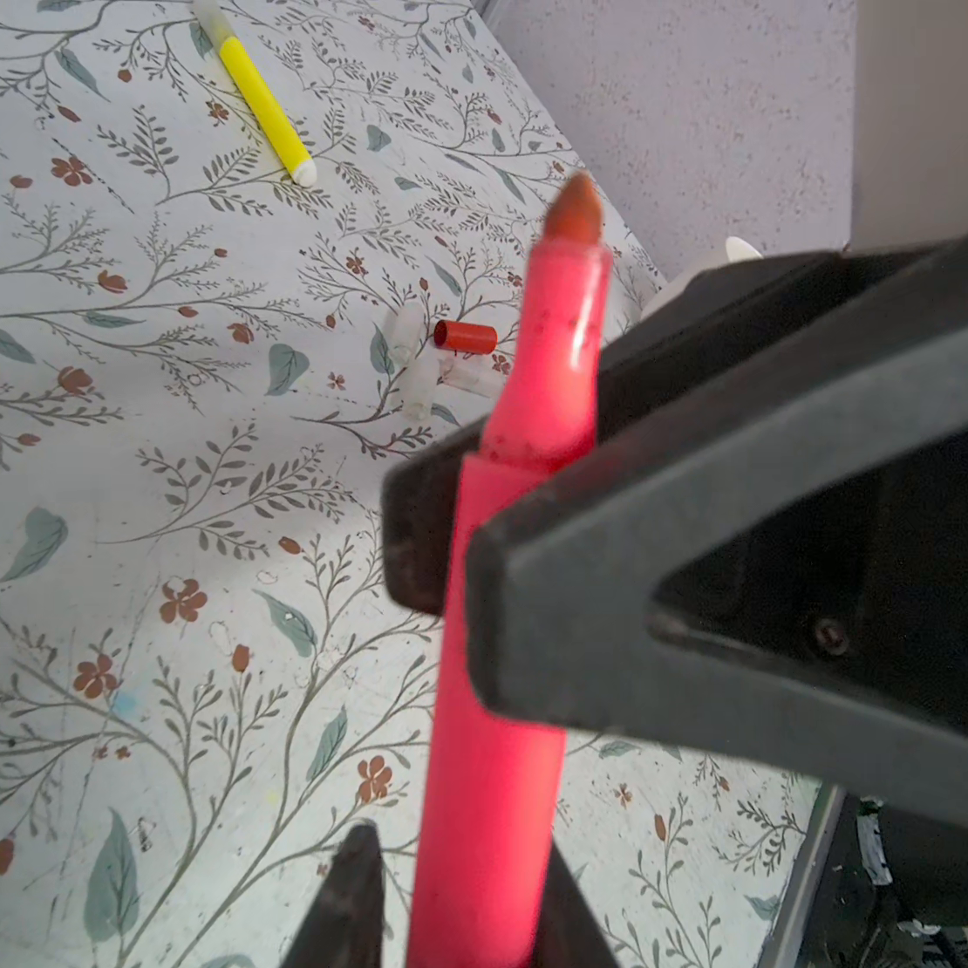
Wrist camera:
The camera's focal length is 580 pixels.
What's the fingertip-to-target distance if the target is the yellow pen at (264, 101)?
a. 1427 mm
b. 752 mm
c. 209 mm
d. 397 mm
d.
Compute the x-y correction (gripper frame, no approach) needed to point the gripper at the pink pen at (555, 346).
a. 11 mm right, 76 mm up
b. 11 mm right, 76 mm down
a.
Need the vertical delta between the gripper's pointing axis and the red cap at (467, 338) in tool coordinates. (in mm)
19 mm up
How far to the left or right of where the gripper is pointing is the red cap at (467, 338) in mm?
13 mm right
please estimate depth for the pink pen at (555, 346)
a. 58 mm
b. 29 mm
c. 114 mm
d. 15 mm
a.
Approach-axis distance from fingertips to the red cap at (467, 338), please.
a. 563 mm
b. 302 mm
b.
